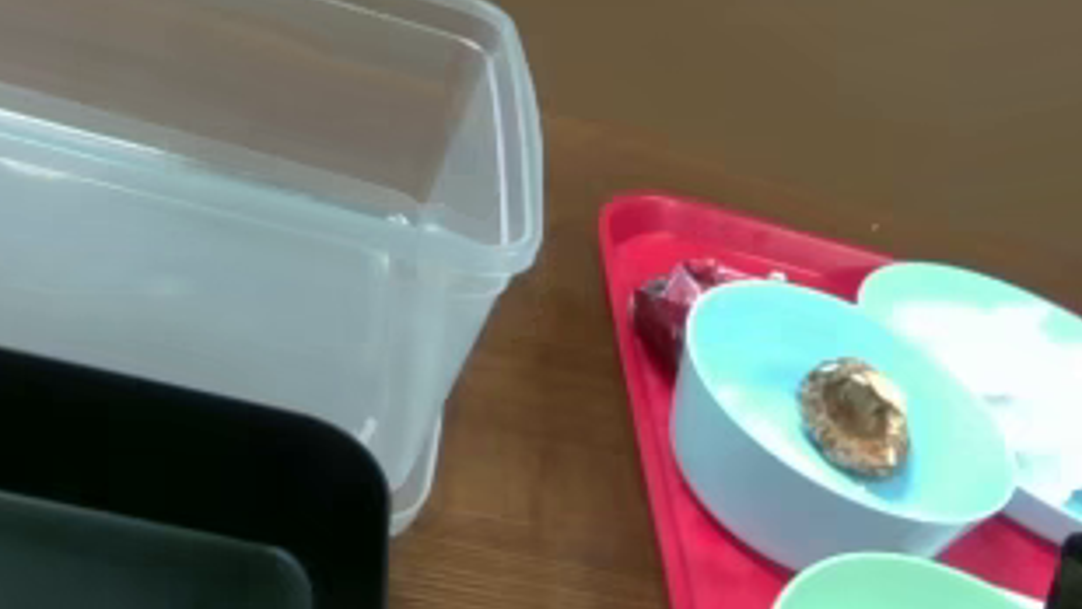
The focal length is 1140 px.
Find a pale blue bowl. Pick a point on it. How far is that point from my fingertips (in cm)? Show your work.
Where the fingertips would meet: pixel (490, 594), depth ~ 9.5 cm
Pale blue bowl: pixel (800, 509), depth ~ 34.9 cm
Forward = object depth - fingertip depth = 34.9 - 9.5 = 25.4 cm
Right of the fingertips ~ 9.2 cm
Down from the fingertips ~ 6.4 cm
Total distance = sqrt(forward**2 + right**2 + down**2) = sqrt(25.4**2 + 9.2**2 + 6.4**2) = 27.8 cm
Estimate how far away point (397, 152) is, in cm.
46.4
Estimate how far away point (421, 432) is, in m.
0.328
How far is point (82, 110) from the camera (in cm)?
44.5
